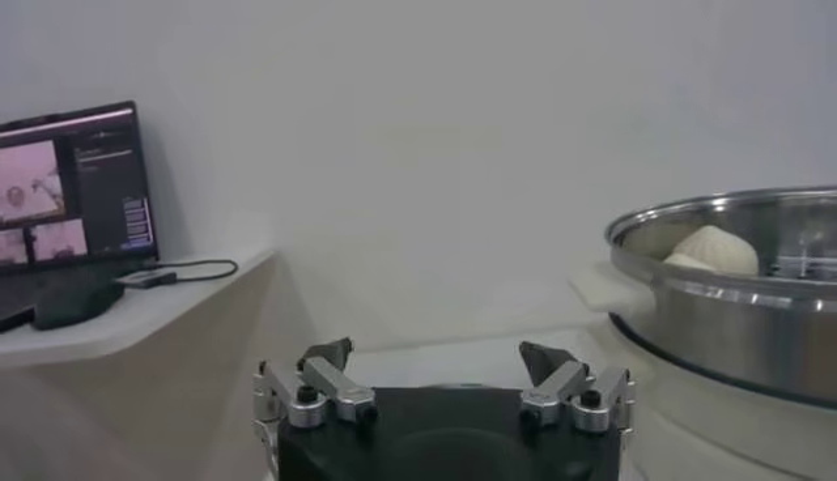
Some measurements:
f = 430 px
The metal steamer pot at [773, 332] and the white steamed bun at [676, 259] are 0.19 m apart.
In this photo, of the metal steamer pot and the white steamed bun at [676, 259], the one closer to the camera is the metal steamer pot.
